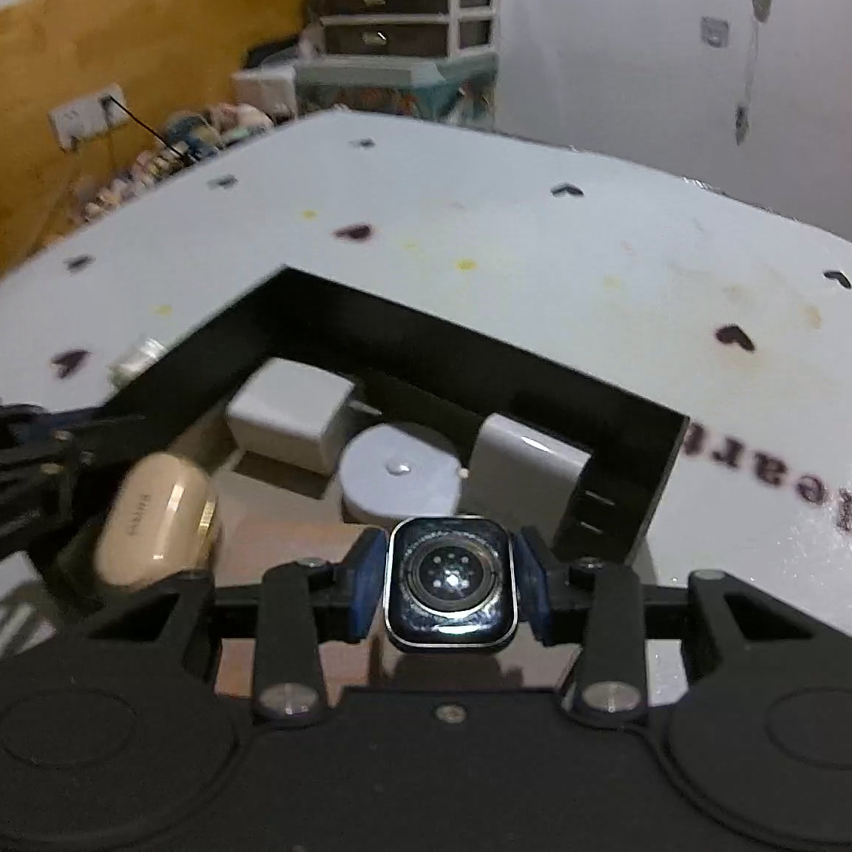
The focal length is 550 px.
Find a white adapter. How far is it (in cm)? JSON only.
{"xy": [531, 461], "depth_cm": 19.8}
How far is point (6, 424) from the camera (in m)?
0.154
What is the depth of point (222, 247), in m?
0.406
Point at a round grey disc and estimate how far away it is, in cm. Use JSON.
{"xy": [399, 475], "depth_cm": 22.4}
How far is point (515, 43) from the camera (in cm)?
100.6
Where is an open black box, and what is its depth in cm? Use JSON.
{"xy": [444, 341], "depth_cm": 22.1}
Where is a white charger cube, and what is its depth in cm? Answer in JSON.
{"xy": [287, 413], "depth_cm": 23.3}
